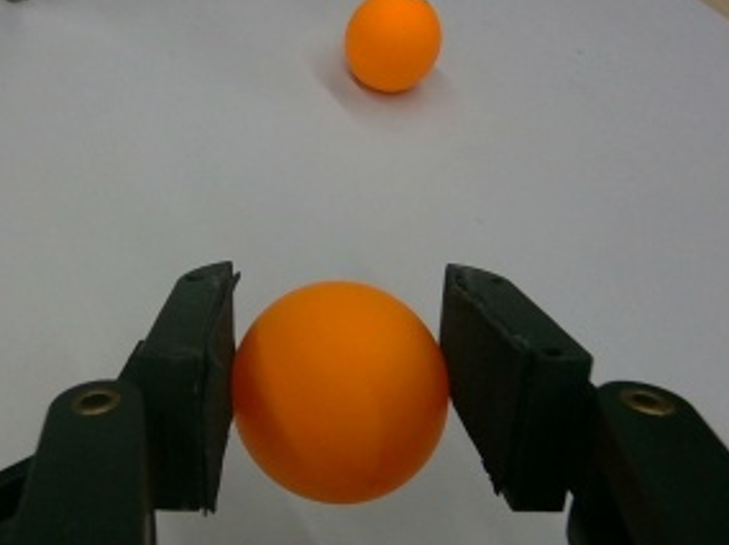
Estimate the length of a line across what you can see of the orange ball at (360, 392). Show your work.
Physical size: about 3.3 cm
Opposite edges: (234, 392), (446, 392)
Size in pixels = 446 - 234 = 212 px
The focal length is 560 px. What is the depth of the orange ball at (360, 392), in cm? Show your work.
Depth = focal length * physical size / size in pixels = 560 * 3.3 / 212 = 8.7 cm
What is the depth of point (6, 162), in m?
0.198
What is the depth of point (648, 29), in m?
0.298
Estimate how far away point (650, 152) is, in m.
0.245
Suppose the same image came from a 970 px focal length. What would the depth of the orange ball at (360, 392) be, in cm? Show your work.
Depth = focal length * physical size / size in pixels = 970 * 3.3 / 212 = 15.1 cm
